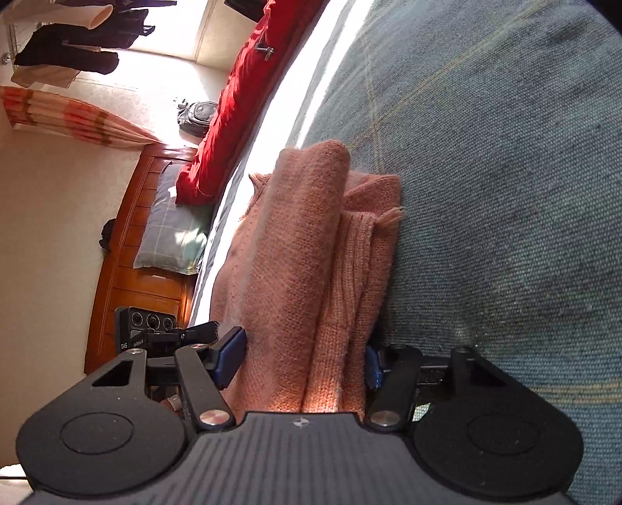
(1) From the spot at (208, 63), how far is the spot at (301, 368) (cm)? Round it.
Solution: Measured point to point, the spot at (208, 63) and the spot at (301, 368) are 293cm apart.
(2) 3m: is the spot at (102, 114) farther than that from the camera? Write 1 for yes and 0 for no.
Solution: 0
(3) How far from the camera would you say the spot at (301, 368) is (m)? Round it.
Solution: The camera is separated from the spot at (301, 368) by 0.10m.
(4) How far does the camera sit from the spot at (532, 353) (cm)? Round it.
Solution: Seen from the camera, the spot at (532, 353) lies at a depth of 7cm.
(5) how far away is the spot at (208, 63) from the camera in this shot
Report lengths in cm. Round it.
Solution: The distance from the camera to the spot at (208, 63) is 212cm.
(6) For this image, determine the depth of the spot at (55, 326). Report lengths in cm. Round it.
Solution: The depth of the spot at (55, 326) is 116cm.
